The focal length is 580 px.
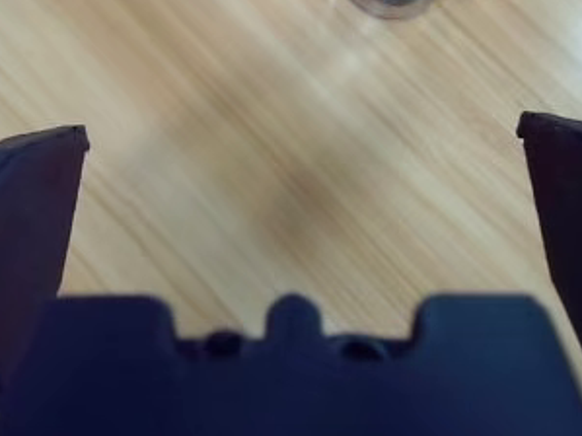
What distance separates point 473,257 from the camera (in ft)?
1.066

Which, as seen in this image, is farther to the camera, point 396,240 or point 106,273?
point 396,240

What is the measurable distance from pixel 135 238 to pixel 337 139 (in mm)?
123

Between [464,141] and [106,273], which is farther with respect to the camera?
[464,141]

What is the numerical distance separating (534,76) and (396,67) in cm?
8.8

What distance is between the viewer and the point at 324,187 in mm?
321

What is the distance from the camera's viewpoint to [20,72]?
30.9cm

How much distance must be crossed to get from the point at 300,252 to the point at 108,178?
11.0cm

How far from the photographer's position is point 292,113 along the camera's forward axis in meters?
0.326

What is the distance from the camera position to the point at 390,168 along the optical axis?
328 millimetres

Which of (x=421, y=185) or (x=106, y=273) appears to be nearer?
(x=106, y=273)

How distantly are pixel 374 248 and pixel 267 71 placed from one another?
118 mm

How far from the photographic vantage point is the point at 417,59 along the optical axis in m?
0.343

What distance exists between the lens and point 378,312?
313 millimetres

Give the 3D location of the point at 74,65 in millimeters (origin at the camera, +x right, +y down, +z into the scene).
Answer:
(-120, -85, 313)

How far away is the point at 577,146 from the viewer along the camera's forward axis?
0.325ft

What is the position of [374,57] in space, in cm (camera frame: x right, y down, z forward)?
(5.0, -9.6, 33.9)

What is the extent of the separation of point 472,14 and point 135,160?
225 millimetres

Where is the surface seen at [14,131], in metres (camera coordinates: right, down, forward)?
(-0.146, -0.046, 0.303)

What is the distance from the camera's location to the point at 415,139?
33.3cm

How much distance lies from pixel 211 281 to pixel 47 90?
136mm
